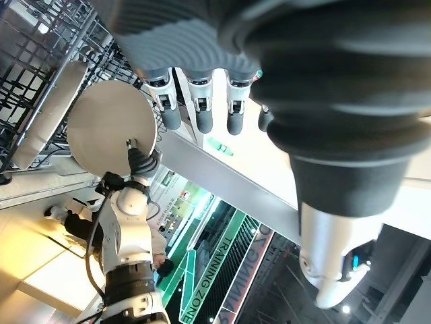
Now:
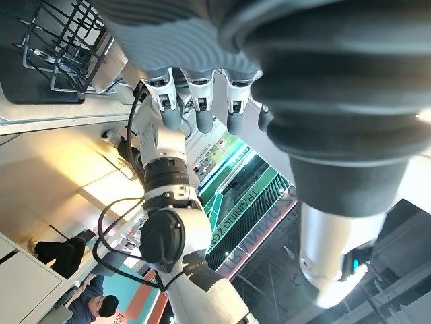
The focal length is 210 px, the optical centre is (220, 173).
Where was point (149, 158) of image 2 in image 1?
moved
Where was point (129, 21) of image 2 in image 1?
on the gripper
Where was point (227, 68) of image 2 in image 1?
on the gripper
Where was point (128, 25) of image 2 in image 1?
on the gripper
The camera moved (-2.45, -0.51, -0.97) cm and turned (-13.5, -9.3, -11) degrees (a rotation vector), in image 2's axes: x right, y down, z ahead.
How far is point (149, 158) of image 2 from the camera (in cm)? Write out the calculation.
Match in image 1: it moved, so can't triangulate
Estimated depth: about 34.5 cm
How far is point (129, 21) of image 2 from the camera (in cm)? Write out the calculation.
Match in image 1: it moves with the camera, so can't triangulate
Estimated depth: about 7.0 cm
